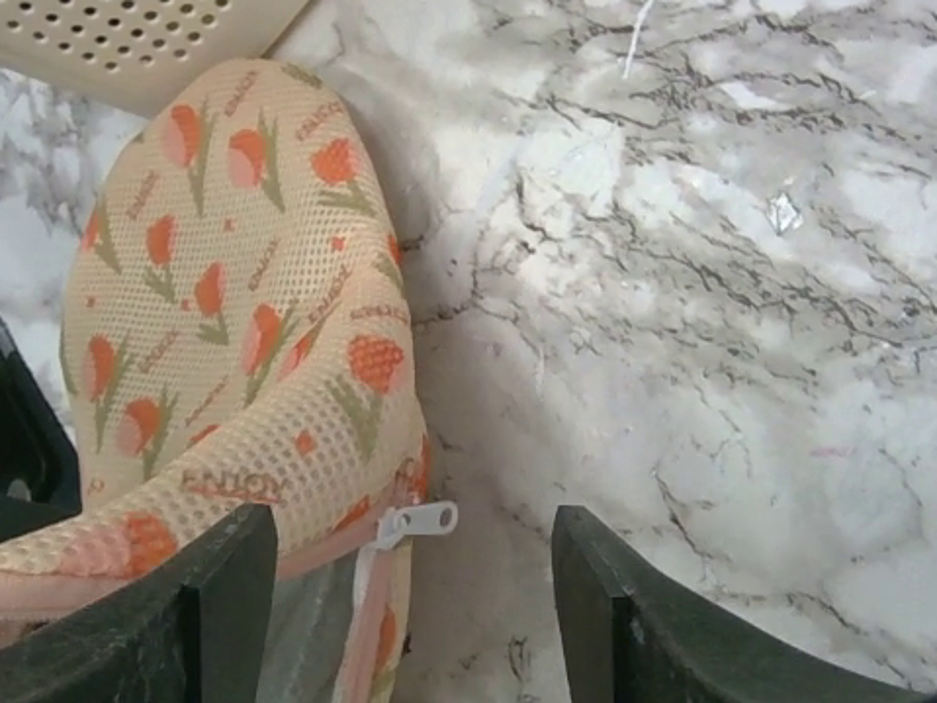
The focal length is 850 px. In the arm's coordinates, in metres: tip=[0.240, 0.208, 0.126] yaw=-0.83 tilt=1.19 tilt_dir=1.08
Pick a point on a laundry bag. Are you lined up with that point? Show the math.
Laundry bag: at (241, 331)
Going straight down, the gripper lands at: (681, 539)
Gap right in the image ≈ -0.134 m
Gap up in the image ≈ 0.075 m
Image right, in the arm's axes = (cos(yaw), sin(yaw)) = (cos(-0.83), sin(-0.83)) = (0.675, -0.738)
Image up, in the arm's axes = (-sin(yaw), cos(yaw)) = (0.738, 0.675)
Move = gap right × image right + gap up × image up = -0.134 × (0.675, -0.738) + 0.075 × (0.738, 0.675) = (-0.035, 0.150) m
Target = tip + move = (0.240, 0.208) + (-0.035, 0.150) = (0.205, 0.358) m
Distance to move = √((-0.035)² + 0.150²) = 0.154 m
Lined up (within 0.02 m)? 0.154 ≥ 0.02, so no
